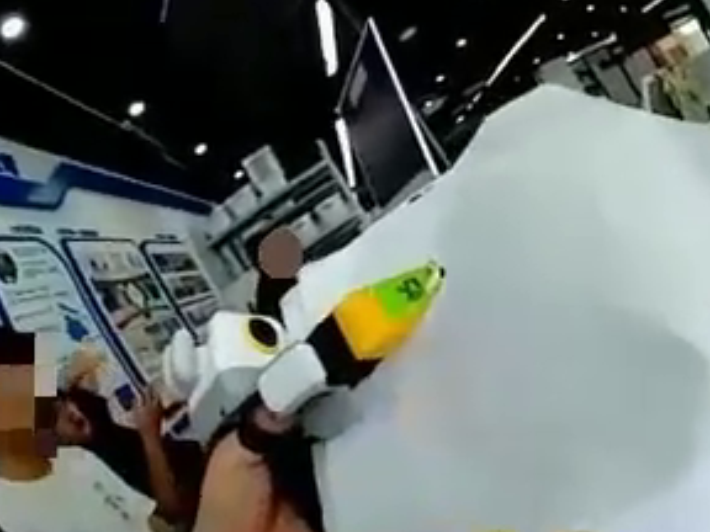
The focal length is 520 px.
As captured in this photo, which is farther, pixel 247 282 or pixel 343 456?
pixel 247 282

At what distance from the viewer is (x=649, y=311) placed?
15.5cm

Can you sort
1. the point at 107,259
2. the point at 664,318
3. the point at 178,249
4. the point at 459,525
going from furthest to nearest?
the point at 178,249
the point at 107,259
the point at 459,525
the point at 664,318

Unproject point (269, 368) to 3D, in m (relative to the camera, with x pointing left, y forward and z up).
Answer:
(0.041, 0.240, -0.046)

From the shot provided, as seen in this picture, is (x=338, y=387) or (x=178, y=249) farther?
(x=178, y=249)

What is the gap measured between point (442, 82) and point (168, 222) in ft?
10.362

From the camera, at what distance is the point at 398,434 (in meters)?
0.217

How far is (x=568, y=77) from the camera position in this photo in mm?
4744

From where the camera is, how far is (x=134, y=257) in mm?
3349

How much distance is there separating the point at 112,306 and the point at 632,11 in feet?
17.058

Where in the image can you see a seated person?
[33, 447]

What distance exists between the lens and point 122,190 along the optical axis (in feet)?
12.230

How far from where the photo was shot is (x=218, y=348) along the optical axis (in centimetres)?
29.9

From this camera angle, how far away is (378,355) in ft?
0.775

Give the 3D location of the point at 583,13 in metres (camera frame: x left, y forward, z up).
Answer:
(-2.138, 4.547, 2.683)

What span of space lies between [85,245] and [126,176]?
4.294 ft

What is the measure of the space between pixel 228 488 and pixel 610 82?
5.373 metres

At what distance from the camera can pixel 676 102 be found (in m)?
2.065
